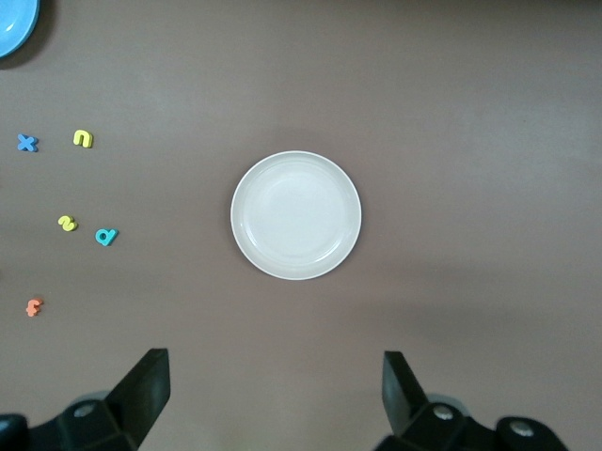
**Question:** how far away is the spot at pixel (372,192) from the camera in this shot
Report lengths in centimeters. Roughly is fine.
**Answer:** 57 cm.

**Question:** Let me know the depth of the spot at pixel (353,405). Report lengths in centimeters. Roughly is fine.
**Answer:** 63 cm.

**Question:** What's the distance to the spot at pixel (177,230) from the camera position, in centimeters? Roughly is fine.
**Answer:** 58 cm.

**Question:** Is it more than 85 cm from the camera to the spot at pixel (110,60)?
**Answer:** Nope.

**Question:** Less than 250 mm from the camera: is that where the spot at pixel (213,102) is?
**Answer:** Nope.

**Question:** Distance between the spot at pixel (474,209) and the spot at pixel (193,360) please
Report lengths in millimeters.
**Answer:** 528 mm.

